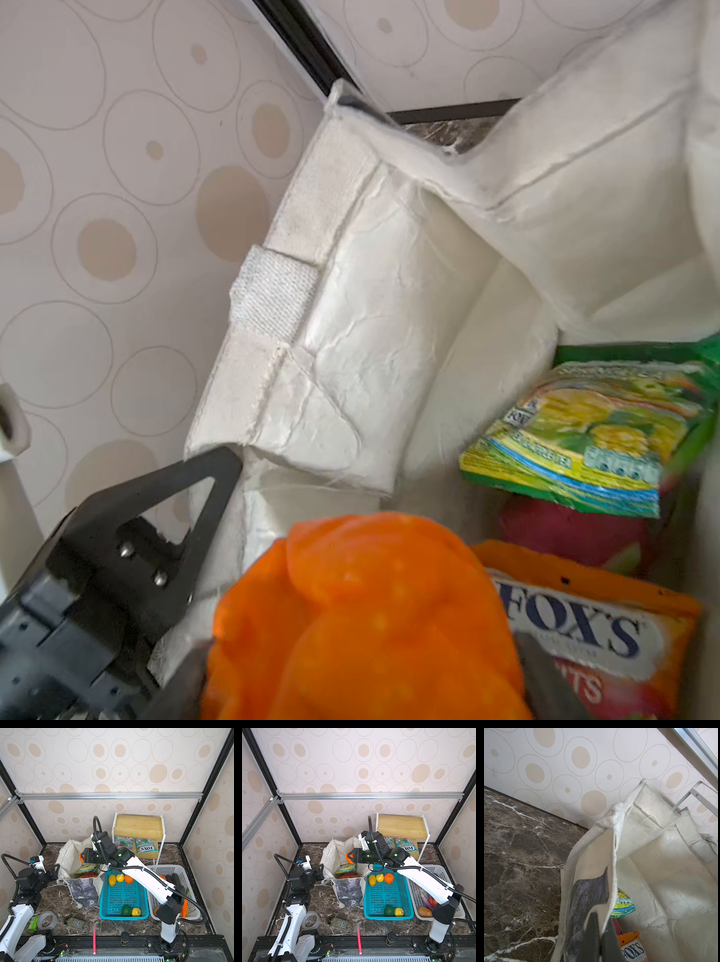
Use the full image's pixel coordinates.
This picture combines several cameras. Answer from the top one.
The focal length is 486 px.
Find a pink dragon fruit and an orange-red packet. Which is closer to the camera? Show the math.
Pink dragon fruit: pixel (567, 531), depth ≈ 29.5 cm
Orange-red packet: pixel (596, 646), depth ≈ 25.3 cm
Depths: 25.3 < 29.5
Closer: orange-red packet
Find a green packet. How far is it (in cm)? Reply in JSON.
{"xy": [604, 437], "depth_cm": 28.4}
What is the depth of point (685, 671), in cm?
25.3
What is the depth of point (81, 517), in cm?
22.5
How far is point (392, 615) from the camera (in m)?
0.076
